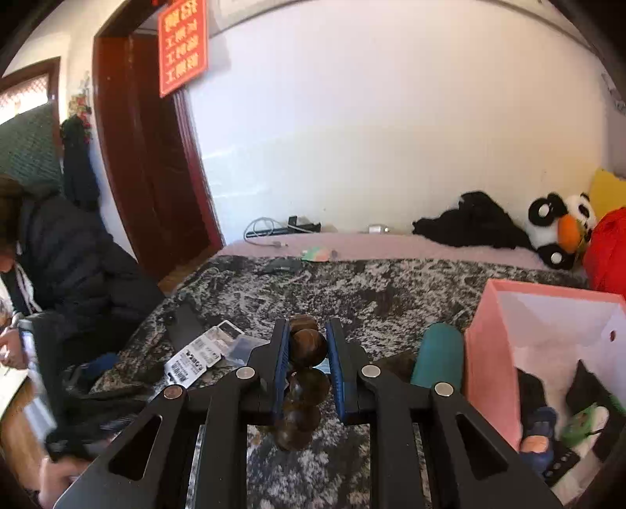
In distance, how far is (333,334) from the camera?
10.6 cm

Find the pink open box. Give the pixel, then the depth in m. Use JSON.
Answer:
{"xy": [489, 345], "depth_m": 0.207}

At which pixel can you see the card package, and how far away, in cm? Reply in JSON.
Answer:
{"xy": [196, 356], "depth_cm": 35.8}

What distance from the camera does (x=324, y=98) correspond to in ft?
1.913

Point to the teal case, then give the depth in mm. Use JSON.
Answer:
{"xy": [438, 356], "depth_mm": 264}

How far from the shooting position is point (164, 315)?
1.542 ft

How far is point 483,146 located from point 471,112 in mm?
102

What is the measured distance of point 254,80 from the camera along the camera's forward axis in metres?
0.608

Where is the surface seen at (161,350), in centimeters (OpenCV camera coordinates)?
(-27.9, 16.1, 37.9)

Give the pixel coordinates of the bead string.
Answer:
(307, 347)

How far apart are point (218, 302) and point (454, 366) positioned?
1.493 feet

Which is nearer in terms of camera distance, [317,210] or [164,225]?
[317,210]

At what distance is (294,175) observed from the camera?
0.753m

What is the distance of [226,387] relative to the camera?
0.225 feet

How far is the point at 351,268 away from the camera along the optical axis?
0.533 metres

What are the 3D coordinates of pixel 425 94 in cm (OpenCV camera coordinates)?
(32.4, -46.9, 47.5)

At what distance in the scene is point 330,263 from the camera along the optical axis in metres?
0.560

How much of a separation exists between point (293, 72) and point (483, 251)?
29.73 inches

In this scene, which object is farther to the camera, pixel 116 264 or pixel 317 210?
pixel 317 210

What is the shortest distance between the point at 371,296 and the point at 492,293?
0.240 meters

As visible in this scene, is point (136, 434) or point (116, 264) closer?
point (136, 434)
